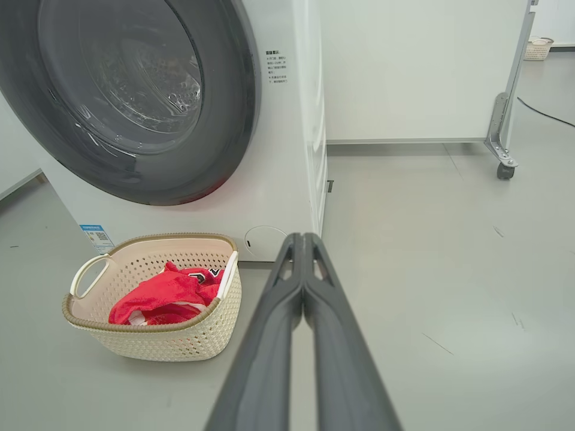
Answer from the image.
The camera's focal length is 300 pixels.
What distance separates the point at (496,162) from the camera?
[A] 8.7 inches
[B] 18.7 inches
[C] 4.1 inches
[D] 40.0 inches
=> D
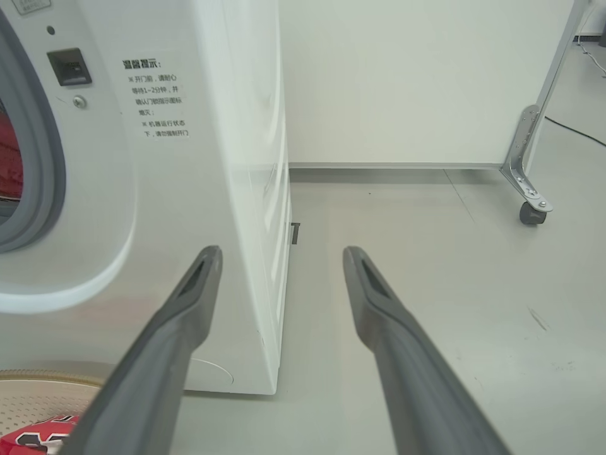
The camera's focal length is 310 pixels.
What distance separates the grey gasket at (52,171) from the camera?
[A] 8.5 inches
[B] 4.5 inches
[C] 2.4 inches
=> A
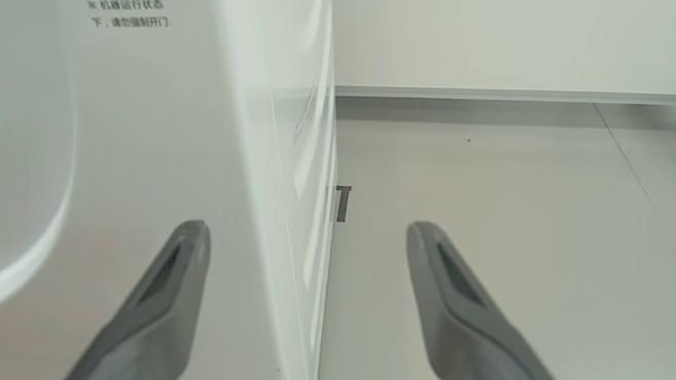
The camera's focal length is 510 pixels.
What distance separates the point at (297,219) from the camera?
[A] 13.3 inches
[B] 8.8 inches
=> A
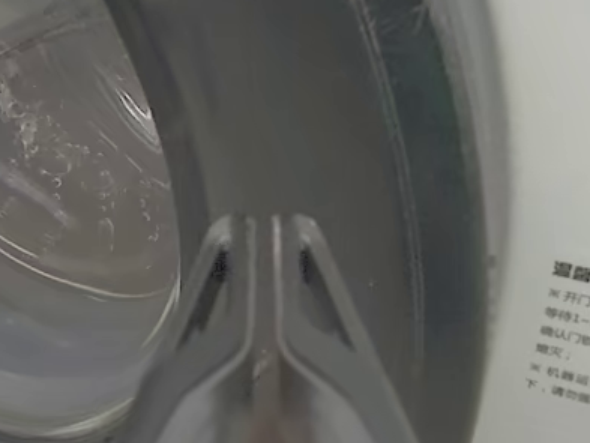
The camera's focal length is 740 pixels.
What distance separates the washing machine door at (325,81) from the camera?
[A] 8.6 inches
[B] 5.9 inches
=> B
